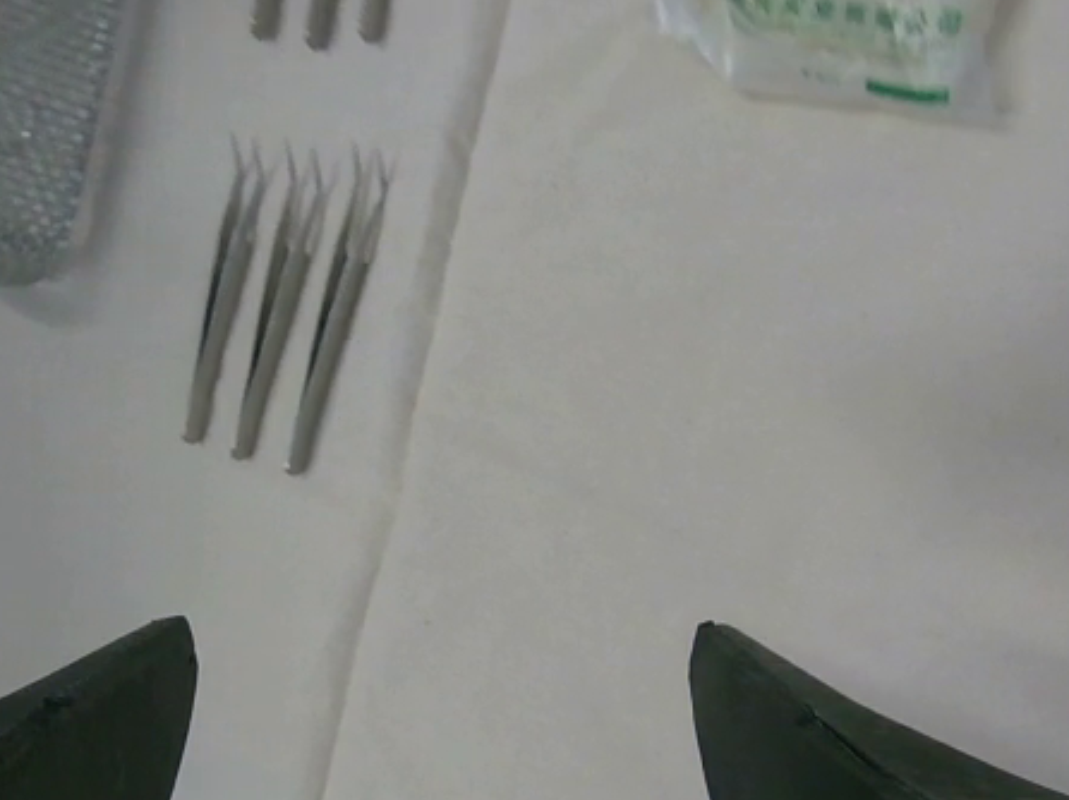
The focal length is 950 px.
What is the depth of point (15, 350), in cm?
44.0
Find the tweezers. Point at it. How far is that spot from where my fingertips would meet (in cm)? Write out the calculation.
Where the fingertips would meet: pixel (438, 644), depth ≈ 14.9 cm
Tweezers: pixel (238, 233), depth ≈ 36.1 cm
Ahead = object depth - fingertip depth = 36.1 - 14.9 = 21.2 cm
Right of the fingertips ≈ -8.4 cm
Down from the fingertips ≈ -13.1 cm
Straight-line distance = √(ahead² + right² + down²) = √(21.2² + (-8.4)² + (-13.1)²) = 26.3 cm
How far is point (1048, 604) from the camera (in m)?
0.237
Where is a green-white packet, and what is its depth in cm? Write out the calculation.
Location: (840, 29)
Edges: (684, 38), (986, 38)
Span in the image = 986 - 684 = 302 px
Physical span ≈ 7.6 cm
Depth = focal length · physical span / span in the image = 950 · 7.6 / 302 = 23.9 cm
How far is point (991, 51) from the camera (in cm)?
23.2
